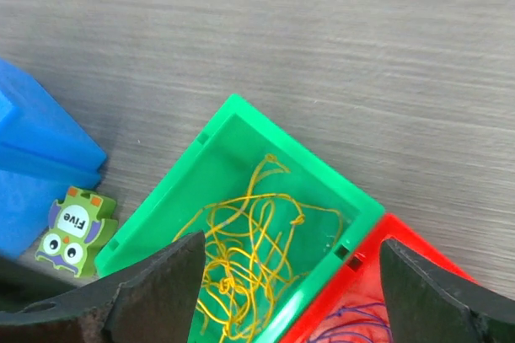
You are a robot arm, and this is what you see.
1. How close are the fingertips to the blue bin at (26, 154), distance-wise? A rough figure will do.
21 cm
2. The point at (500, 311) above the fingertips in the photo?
no
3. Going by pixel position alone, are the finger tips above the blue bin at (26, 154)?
no
